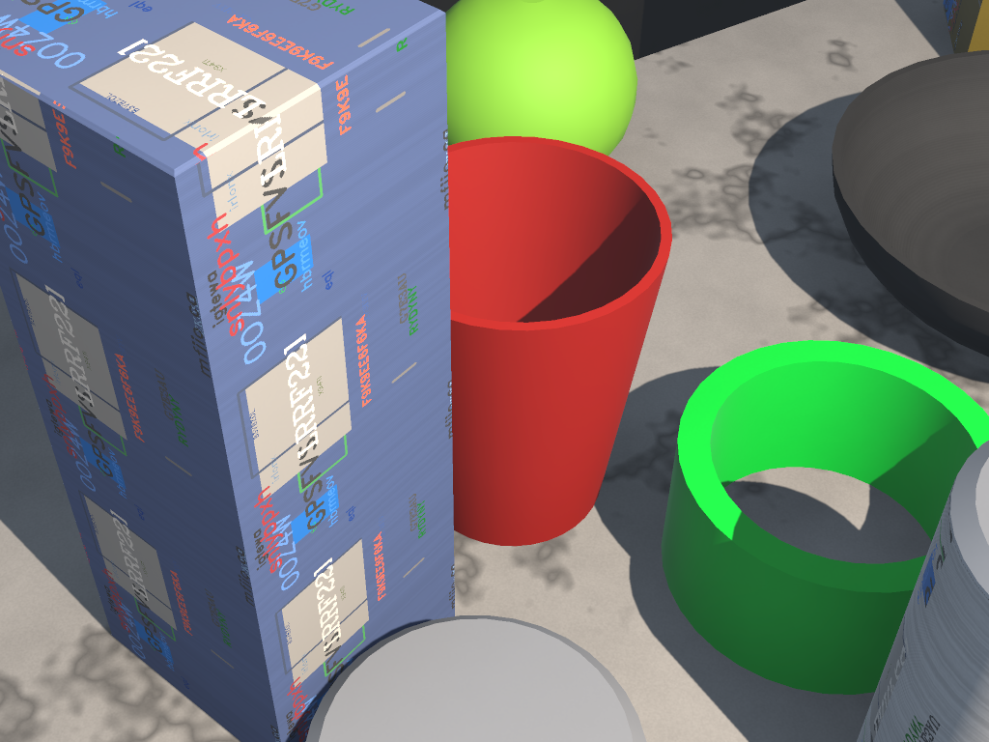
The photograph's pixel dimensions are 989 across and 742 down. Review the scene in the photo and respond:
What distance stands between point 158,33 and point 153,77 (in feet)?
0.05

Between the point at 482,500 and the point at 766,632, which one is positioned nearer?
the point at 766,632

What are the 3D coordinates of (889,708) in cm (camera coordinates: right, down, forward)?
(9.2, 7.9, 32.1)

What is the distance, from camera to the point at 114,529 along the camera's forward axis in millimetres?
344

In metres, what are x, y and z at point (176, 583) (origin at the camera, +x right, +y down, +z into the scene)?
(-0.078, 0.052, 0.336)

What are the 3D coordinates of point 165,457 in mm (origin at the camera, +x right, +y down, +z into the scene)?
(-71, 19, 296)

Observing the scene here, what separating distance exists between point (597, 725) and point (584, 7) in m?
0.28

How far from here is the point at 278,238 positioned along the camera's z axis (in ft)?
0.84

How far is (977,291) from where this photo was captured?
0.50 meters

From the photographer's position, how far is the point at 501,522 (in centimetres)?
41.2

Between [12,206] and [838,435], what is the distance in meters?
0.27

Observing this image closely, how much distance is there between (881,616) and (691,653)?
6.0cm

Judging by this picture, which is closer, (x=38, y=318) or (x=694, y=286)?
(x=38, y=318)

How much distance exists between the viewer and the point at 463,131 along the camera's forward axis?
1.674ft

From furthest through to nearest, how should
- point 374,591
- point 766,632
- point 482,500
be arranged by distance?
point 482,500
point 766,632
point 374,591

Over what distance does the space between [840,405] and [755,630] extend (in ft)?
0.28

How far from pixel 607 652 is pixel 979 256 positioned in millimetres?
230

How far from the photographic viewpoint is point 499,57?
1.626 ft

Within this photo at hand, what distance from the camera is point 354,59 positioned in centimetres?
25.1

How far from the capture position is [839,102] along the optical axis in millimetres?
597

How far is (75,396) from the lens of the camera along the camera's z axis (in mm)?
310

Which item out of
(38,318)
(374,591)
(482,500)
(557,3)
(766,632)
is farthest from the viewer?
(557,3)
